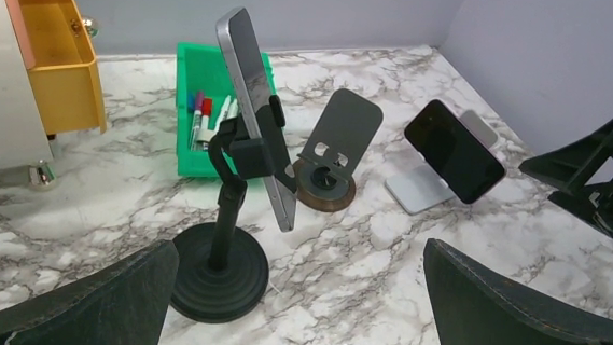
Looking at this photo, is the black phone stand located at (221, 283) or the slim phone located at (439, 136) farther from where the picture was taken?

The slim phone.

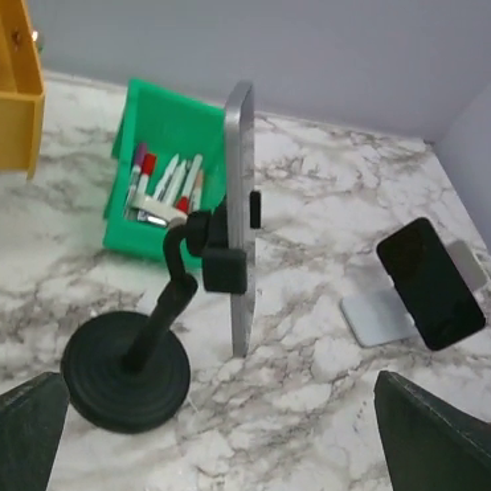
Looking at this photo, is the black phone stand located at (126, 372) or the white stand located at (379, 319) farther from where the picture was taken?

The white stand.

